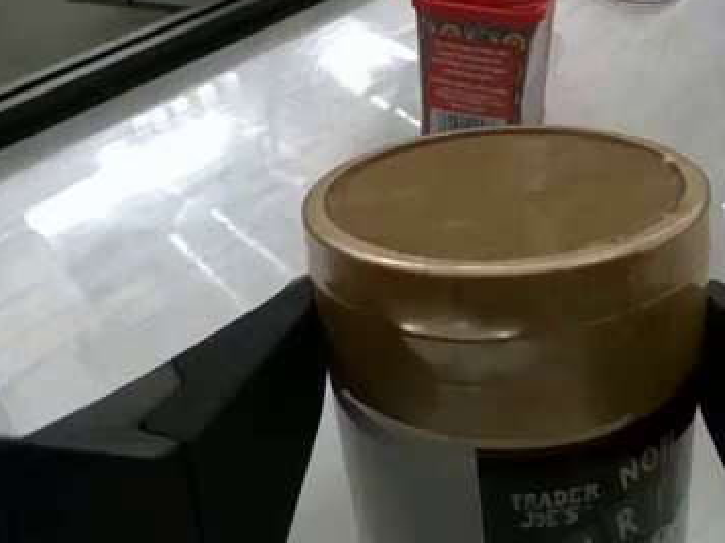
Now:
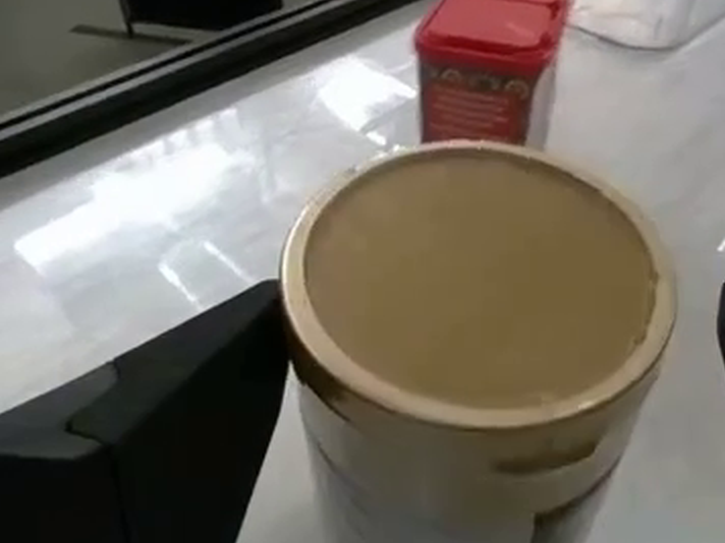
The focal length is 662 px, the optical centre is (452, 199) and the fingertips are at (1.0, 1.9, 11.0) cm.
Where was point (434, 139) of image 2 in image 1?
[436, 96]
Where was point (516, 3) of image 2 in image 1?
out of view
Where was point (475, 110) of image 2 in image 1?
[474, 63]
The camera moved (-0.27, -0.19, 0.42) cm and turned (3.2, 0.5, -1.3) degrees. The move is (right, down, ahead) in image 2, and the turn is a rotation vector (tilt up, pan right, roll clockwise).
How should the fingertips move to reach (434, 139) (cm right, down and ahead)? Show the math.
Match in image 1: (436, 96)
Lens distortion: small
Without the rotation = (436, 96) rotated by (-3.2, -0.5, 1.3) degrees = (432, 133)
Shift in y = 133 - 139 = -6 px, too small to triangulate
Depth ≈ 24.1 cm
Right of the camera = (x - centre x) × depth / focal length = (434 - 452) × 24.1 / 662 = -0.7 cm
Down from the camera = (y - centre y) × depth / focal length = (139 - 199) × 24.1 / 662 = -2.2 cm
Offset = (right, down, depth) - fingertips = (-0.7, -2.2, 24.1) - (1.0, 1.9, 11.0) = (-1.7, -4.1, 13.1) cm
Between the fingers? no
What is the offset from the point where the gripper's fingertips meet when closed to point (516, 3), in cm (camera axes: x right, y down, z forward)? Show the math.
Match in image 1: out of view, so can't triangulate
Depth ≈ 24.2 cm
Right of the camera = (x - centre x) × depth / focal length = (516 - 452) × 24.2 / 662 = 2.3 cm
Down from the camera = (y - centre y) × depth / focal length = (3 - 199) × 24.2 / 662 = -7.2 cm
Offset = (right, down, depth) - fingertips = (2.3, -7.2, 24.2) - (1.0, 1.9, 11.0) = (1.3, -9.1, 13.2) cm
Between the fingers? no
